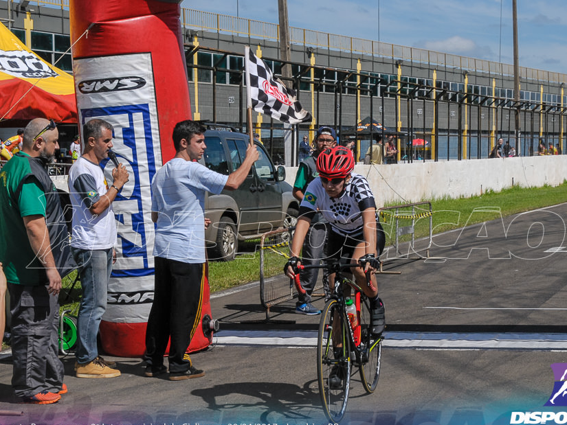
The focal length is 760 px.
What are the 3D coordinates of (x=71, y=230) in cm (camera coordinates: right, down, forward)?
(-182, 15, 657)

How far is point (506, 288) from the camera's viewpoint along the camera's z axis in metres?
10.3

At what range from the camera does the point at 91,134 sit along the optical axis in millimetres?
6506

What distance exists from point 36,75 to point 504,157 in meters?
25.9

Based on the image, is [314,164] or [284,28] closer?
[314,164]

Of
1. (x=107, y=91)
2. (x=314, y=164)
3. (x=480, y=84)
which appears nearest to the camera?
(x=107, y=91)

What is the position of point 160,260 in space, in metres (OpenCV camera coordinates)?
(-1.06, 0.41, 6.56)

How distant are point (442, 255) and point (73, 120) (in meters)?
6.85

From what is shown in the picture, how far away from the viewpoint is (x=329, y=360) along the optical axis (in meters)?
5.22

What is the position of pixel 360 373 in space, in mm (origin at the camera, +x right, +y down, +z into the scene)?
(576, 1209, 5697)

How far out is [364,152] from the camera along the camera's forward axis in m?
33.9

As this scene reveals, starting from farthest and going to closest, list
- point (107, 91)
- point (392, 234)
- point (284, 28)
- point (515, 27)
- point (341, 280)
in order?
point (515, 27), point (284, 28), point (392, 234), point (107, 91), point (341, 280)

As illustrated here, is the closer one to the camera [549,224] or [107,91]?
[107,91]

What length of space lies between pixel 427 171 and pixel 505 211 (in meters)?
3.82

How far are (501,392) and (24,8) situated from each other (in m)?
34.6

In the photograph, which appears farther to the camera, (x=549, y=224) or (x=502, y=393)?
(x=549, y=224)

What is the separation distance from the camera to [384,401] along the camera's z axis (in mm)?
5611

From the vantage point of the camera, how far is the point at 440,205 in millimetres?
23906

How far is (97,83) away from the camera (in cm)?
716

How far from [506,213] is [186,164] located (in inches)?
644

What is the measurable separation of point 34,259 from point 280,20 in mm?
13642

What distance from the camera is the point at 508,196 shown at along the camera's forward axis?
2835cm

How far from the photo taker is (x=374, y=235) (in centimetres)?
563
